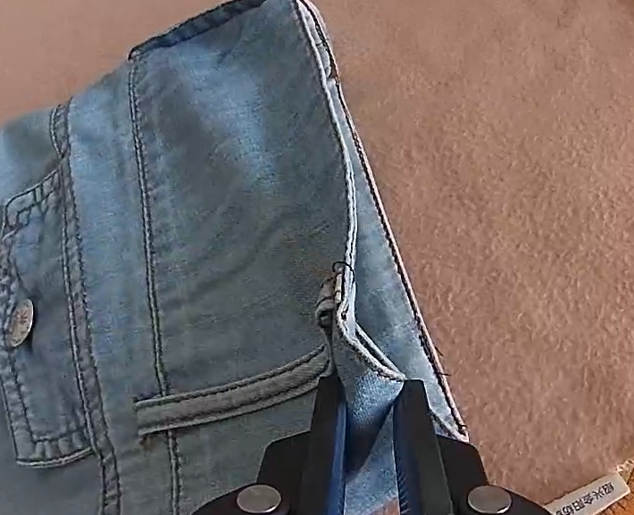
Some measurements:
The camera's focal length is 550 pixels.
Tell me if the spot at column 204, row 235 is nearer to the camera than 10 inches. Yes.
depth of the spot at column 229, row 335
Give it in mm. It's 178 millimetres away.
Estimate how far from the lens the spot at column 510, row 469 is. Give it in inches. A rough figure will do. The spot at column 510, row 469 sits about 6 inches away.
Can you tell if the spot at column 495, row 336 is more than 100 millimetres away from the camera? Yes.
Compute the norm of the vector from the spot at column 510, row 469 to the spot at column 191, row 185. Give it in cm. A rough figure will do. It's about 15 centimetres.
